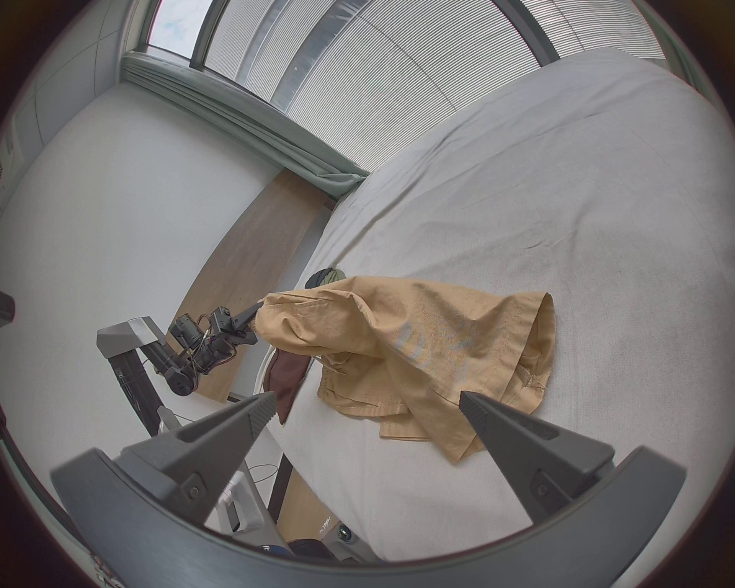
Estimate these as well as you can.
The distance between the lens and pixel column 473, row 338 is 0.189 metres.
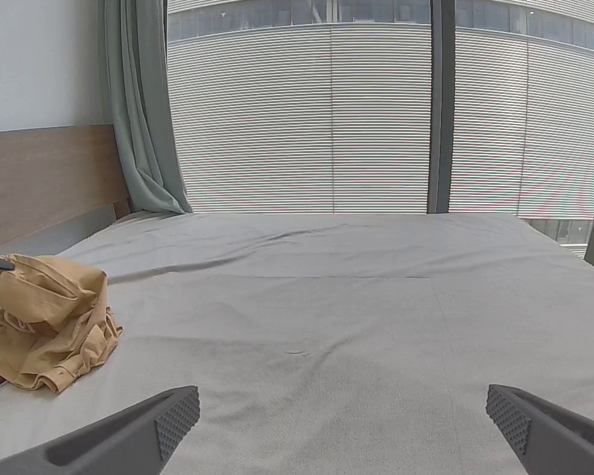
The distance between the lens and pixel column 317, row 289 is 0.748 metres.
